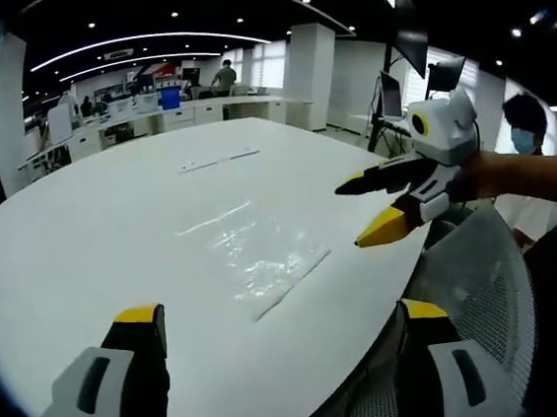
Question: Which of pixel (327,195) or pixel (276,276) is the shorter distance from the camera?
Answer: Pixel (276,276), by the look of it.

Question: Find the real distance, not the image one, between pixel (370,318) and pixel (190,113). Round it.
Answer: Roughly 258 cm.

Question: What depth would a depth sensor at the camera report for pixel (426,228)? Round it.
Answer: 40 cm or so.

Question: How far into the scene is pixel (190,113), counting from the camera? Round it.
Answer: Close to 215 cm.

